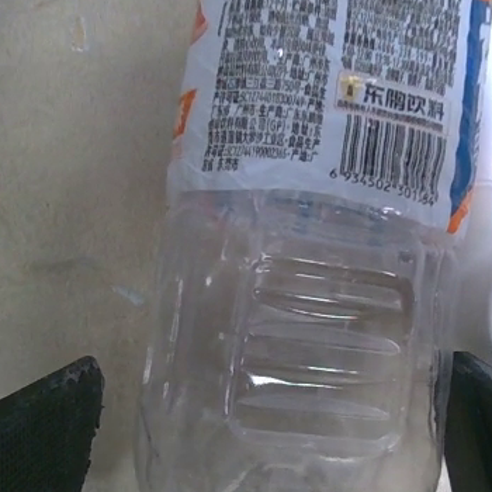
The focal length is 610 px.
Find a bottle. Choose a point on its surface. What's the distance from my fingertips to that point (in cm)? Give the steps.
Where the fingertips would meet: pixel (276, 364), depth ≈ 14.8 cm
Bottle: pixel (288, 432), depth ≈ 11.3 cm
Ahead = object depth - fingertip depth = 11.3 - 14.8 = -3.5 cm
Right of the fingertips ≈ 0.4 cm
Down from the fingertips ≈ 0.7 cm
Straight-line distance = sqrt(ahead^2 + right^2 + down^2) = sqrt((-3.5)^2 + 0.4^2 + 0.7^2) = 3.6 cm
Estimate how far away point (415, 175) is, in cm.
11.3
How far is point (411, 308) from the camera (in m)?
0.115
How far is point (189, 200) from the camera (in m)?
0.111
